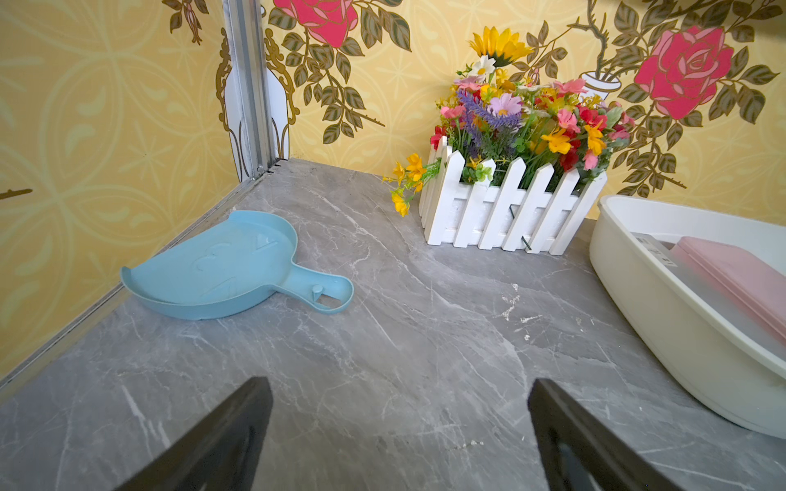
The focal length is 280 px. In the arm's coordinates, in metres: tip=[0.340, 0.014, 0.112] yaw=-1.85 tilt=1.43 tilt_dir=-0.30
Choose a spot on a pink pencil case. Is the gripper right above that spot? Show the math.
Pink pencil case: pixel (719, 263)
Where the gripper would land: below the image
Gap right in the image ≈ 0.392 m
Gap up in the image ≈ 0.198 m
Image right, in the arm's axes = (cos(yaw), sin(yaw)) = (cos(-1.85), sin(-1.85)) = (-0.276, -0.961)
Image up, in the arm's axes = (-sin(yaw), cos(yaw)) = (0.961, -0.276)
Move = gap right × image right + gap up × image up = 0.392 × (-0.276, -0.961) + 0.198 × (0.961, -0.276) = (0.082, -0.431) m
Goal = tip + move = (0.340, 0.014) + (0.082, -0.431) = (0.422, -0.417) m
Length of the move = √(0.082² + (-0.431)²) = 0.439 m
Lined up (within 0.02 m)? 0.439 ≥ 0.02, so no
